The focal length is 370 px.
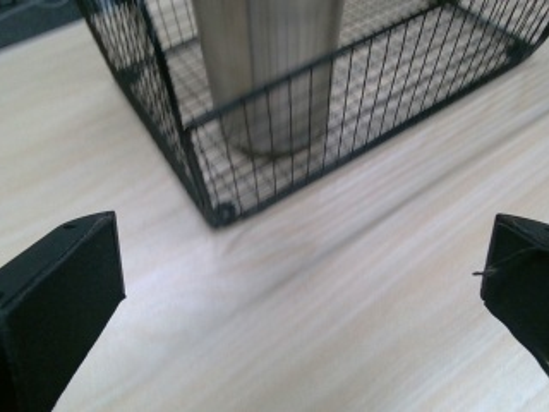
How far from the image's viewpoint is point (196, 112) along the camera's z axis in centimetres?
30.9

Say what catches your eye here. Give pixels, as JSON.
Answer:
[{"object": "tumbler", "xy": [273, 69]}]

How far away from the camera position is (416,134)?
0.945 ft

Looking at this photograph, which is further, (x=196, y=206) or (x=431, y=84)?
(x=431, y=84)

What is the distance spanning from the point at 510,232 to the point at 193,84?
305 millimetres

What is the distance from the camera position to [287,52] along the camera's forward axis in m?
0.204

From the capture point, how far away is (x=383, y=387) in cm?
19.7

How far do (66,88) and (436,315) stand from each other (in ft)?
1.166

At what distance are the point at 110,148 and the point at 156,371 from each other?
0.178 meters

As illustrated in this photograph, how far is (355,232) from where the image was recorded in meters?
0.246

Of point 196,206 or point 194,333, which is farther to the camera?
point 196,206

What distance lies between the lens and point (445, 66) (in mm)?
325

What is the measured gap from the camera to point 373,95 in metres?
0.311

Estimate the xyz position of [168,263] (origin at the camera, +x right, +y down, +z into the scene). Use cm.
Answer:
(-6.8, 3.7, 24.0)

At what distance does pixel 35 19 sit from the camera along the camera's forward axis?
155.5cm

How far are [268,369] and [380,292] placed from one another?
0.260 feet

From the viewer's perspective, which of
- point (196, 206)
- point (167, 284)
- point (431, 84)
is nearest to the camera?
point (167, 284)

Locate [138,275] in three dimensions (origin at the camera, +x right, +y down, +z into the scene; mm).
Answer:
(-87, 44, 236)
